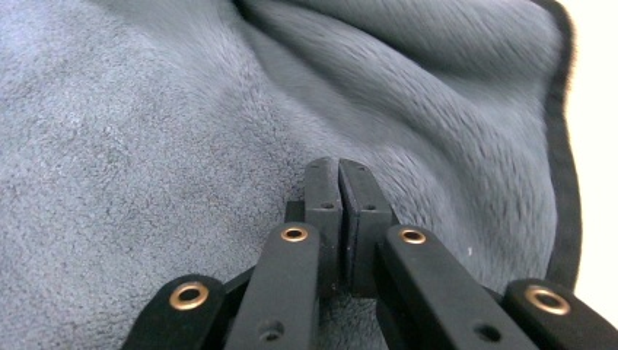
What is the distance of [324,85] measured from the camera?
157 millimetres

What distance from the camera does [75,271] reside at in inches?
3.64

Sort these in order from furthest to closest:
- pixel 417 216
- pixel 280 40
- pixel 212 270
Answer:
pixel 280 40 → pixel 417 216 → pixel 212 270

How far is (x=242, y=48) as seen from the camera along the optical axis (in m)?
0.162

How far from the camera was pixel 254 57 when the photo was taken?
0.161m

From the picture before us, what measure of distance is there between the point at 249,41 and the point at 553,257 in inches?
6.60

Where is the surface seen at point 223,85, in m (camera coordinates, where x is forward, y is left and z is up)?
(0.147, 0.039, 0.041)

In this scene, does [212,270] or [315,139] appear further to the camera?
[315,139]

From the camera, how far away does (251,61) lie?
15.8 centimetres

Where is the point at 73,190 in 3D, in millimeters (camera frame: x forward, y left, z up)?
(105, 79, -5)

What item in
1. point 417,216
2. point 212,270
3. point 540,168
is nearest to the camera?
point 212,270

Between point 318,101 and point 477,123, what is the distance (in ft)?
0.234

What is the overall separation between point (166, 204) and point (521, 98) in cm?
17.7

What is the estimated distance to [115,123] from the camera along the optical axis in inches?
4.97

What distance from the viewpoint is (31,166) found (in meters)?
0.107

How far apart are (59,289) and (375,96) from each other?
0.446ft

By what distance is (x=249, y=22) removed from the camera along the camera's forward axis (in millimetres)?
169

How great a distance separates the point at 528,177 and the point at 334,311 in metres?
0.099

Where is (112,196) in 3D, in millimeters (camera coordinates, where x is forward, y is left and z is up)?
(106, 66, -7)

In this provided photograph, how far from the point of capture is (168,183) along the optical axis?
113mm

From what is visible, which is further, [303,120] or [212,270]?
[303,120]

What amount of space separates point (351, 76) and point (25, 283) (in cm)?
13.9

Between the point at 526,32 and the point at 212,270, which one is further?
the point at 526,32
